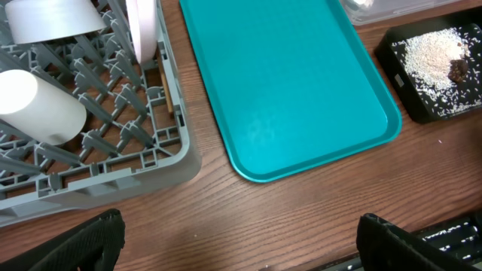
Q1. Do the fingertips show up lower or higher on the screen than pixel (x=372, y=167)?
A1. Lower

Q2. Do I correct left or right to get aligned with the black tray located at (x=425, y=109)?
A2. Right

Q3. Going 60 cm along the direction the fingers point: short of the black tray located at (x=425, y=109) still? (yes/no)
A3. No

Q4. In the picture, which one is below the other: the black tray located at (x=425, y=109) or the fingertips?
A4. The fingertips

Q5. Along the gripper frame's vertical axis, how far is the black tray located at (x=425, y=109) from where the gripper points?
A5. 6.2 cm down

